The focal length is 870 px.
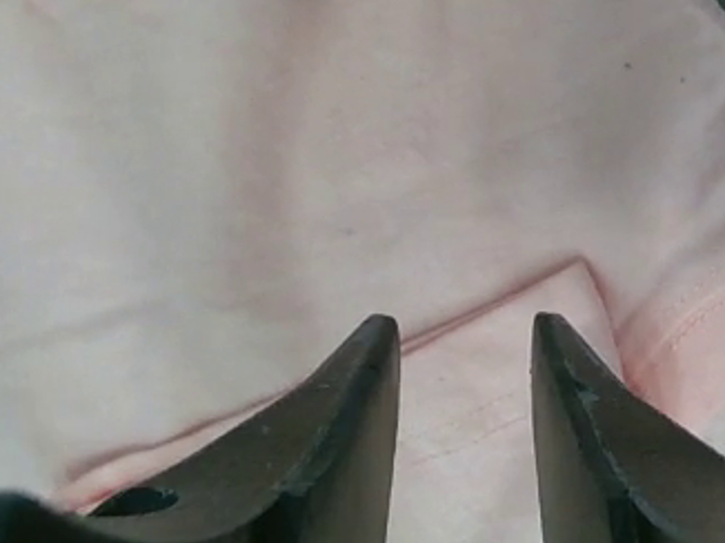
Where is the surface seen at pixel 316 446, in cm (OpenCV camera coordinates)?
(-0.4, 1.8, 9.1)

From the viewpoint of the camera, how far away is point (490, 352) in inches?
7.65

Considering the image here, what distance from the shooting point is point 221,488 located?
8.1cm

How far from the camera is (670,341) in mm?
177

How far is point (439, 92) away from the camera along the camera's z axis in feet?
0.562

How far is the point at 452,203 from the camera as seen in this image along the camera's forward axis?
0.596ft

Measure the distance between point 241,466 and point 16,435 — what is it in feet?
0.642

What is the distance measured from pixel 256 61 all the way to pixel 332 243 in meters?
0.043

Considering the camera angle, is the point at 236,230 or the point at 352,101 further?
the point at 236,230

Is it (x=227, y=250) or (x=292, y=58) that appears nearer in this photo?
(x=292, y=58)

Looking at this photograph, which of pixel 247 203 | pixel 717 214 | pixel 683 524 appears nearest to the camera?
pixel 683 524

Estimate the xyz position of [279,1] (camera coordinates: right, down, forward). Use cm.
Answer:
(-1.6, -5.4, 17.4)

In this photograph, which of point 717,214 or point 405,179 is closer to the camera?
point 717,214

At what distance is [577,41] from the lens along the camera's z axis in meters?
0.156

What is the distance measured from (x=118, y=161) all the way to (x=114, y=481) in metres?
0.096

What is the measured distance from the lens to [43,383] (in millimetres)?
248

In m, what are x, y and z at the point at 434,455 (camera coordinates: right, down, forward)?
(0.018, 0.044, 0.213)

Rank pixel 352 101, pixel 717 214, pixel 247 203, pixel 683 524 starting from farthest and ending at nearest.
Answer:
1. pixel 247 203
2. pixel 352 101
3. pixel 717 214
4. pixel 683 524

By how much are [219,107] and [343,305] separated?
0.170 feet

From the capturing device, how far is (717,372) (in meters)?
0.176

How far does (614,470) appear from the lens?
0.269ft

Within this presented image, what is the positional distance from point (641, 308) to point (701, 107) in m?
0.045
